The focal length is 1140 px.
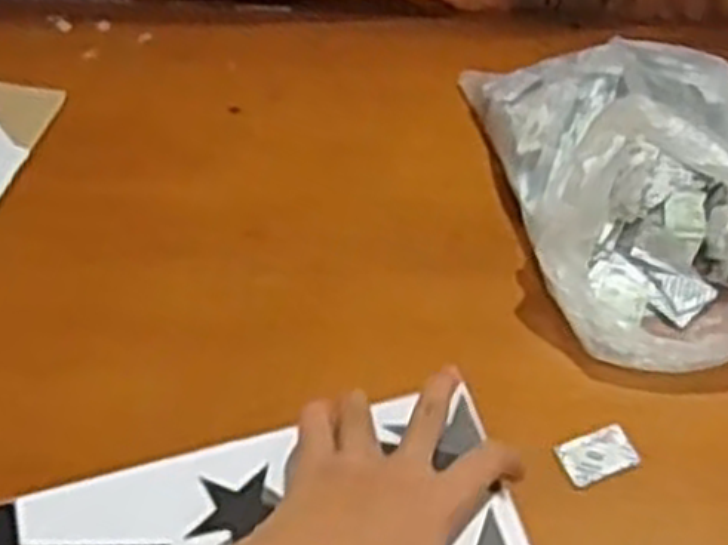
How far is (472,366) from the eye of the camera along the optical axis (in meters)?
0.681

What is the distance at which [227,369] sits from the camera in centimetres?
69.9

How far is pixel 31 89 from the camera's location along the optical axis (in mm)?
844

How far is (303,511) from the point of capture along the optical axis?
0.444m

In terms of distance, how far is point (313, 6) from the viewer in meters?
0.918

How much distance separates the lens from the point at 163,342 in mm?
707

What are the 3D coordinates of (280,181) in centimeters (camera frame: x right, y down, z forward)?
(-4.8, -5.9, 77.2)

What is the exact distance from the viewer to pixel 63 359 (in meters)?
0.698

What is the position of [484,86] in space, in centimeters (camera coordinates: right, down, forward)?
(8.9, -13.0, 80.5)

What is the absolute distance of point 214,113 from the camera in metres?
0.816

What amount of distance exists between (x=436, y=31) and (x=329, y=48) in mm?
84

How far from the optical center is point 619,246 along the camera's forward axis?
0.701m

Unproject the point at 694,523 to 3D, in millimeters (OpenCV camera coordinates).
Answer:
(182, 137, 597)
